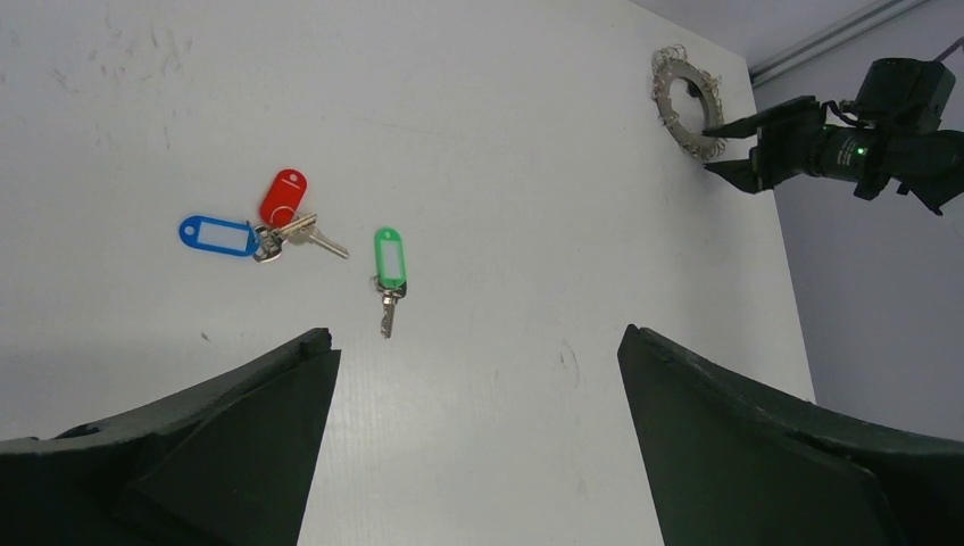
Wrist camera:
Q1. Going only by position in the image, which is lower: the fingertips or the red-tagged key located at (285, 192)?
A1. The fingertips.

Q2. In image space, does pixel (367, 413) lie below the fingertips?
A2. Yes.

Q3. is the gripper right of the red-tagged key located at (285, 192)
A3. Yes.

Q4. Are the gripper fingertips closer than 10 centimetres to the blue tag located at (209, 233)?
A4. No.

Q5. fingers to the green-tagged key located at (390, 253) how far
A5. 25.8 centimetres.

